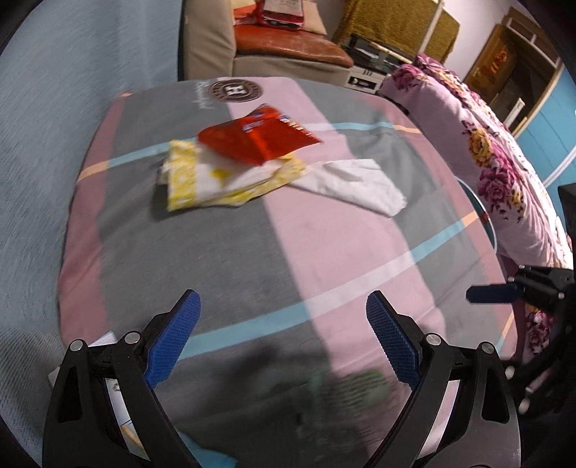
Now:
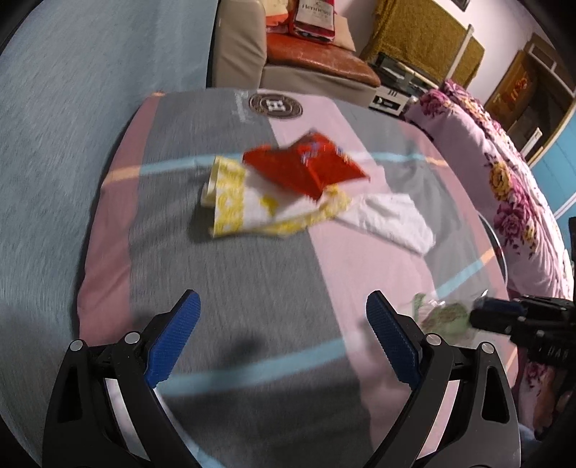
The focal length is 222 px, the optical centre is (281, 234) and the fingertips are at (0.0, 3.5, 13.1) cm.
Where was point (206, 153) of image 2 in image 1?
[167, 141]
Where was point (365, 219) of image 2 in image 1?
[324, 184]
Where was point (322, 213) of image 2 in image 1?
[275, 180]
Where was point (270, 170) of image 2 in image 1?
[219, 144]
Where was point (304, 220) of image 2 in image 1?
[257, 188]
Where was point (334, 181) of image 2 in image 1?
[285, 149]
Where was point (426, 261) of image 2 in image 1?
[396, 223]
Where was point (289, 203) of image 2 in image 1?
[241, 173]
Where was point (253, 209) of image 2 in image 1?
[205, 182]
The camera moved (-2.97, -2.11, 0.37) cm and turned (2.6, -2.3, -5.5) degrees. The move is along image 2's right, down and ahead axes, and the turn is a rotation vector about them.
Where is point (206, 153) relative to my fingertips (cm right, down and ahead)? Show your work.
Match in image 1: (167, 141)
Lens distortion: too large to triangulate
Estimated depth ≈ 21.6 cm
Right of the camera ≈ -8.1 cm
Down from the camera ≈ -8.7 cm
Offset = (right, down, depth) − fingertips = (-8.1, -8.7, 21.6) − (0.0, 3.5, 13.1) = (-8.1, -12.2, 8.5) cm
Between the fingers? no
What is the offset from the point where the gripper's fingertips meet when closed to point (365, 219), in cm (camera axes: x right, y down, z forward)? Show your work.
Match in image 1: (324, 184)
Lens distortion: too large to triangulate
Estimated depth ≈ 21.4 cm
Right of the camera ≈ 8.6 cm
Down from the camera ≈ -1.5 cm
Offset = (right, down, depth) − fingertips = (8.6, -1.5, 21.4) − (0.0, 3.5, 13.1) = (8.6, -5.0, 8.3) cm
Between the fingers? no
